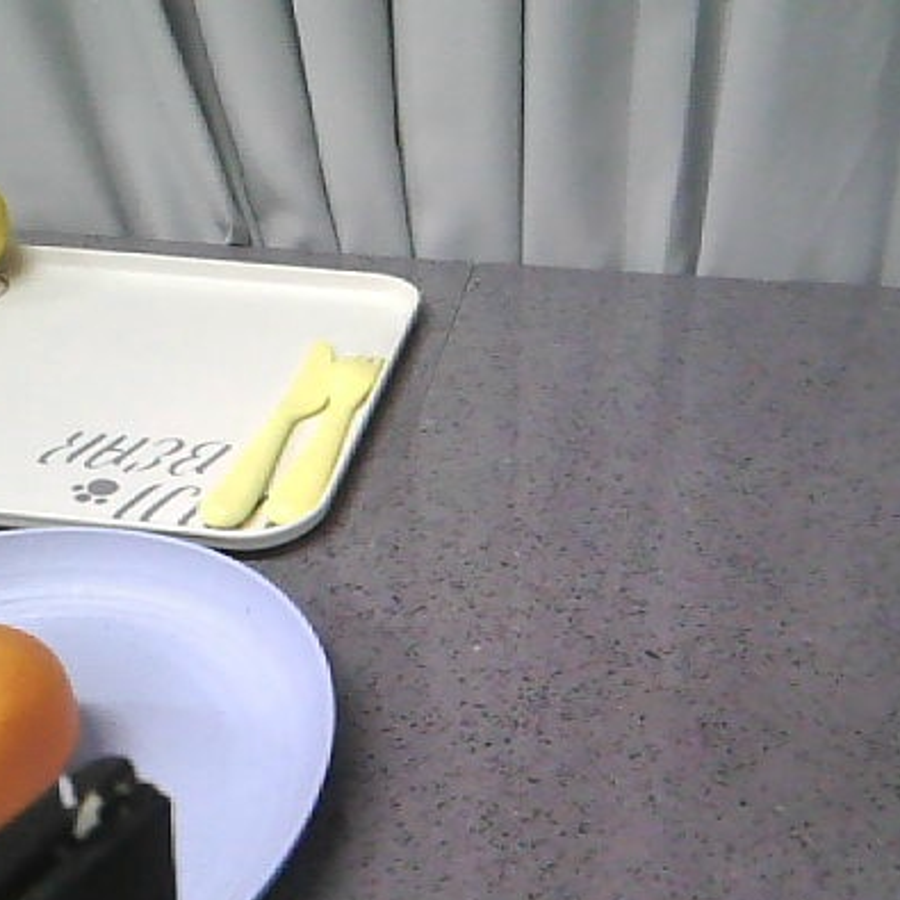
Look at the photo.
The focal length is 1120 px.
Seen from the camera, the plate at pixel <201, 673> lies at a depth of 41.2cm.
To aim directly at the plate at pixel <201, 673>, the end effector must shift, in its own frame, down.
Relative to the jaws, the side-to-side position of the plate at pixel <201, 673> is 11.8cm to the left.
